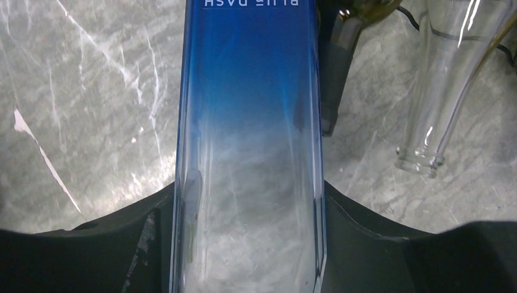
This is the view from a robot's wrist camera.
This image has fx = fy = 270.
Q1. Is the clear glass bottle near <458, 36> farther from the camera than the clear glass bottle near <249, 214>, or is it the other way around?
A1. clear glass bottle near <458, 36>

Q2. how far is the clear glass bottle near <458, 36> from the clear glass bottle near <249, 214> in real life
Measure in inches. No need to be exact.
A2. 8

